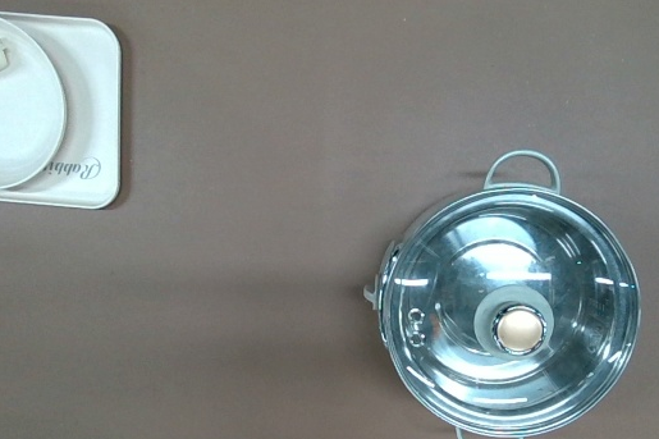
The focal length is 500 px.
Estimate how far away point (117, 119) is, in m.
0.593
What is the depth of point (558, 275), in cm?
55.4
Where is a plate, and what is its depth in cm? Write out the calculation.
Pixel: (19, 101)
Edges: (21, 28), (21, 183)
Span in pixels = 183 − 28 = 155 px
True span ≈ 17.9 cm
Distance = focal length × true span ÷ span in pixels = 500 × 17.9 ÷ 155 = 57.7 cm
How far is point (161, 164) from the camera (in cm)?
60.2
